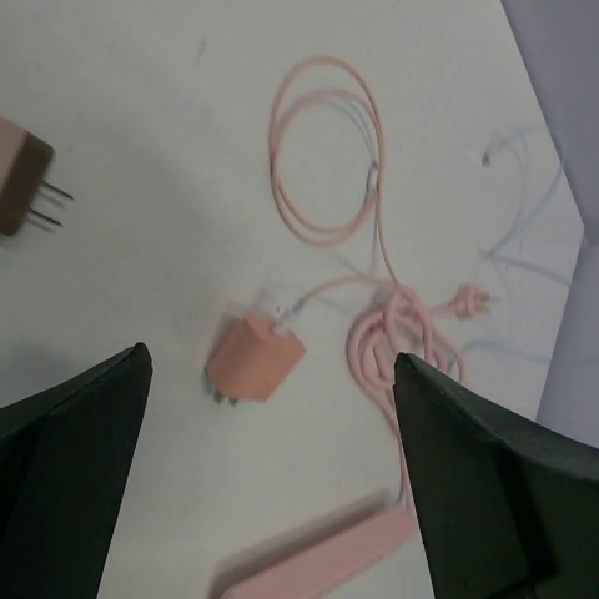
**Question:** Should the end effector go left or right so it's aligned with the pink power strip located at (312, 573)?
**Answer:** right

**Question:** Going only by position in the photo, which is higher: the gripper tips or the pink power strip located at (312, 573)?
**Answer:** the gripper tips

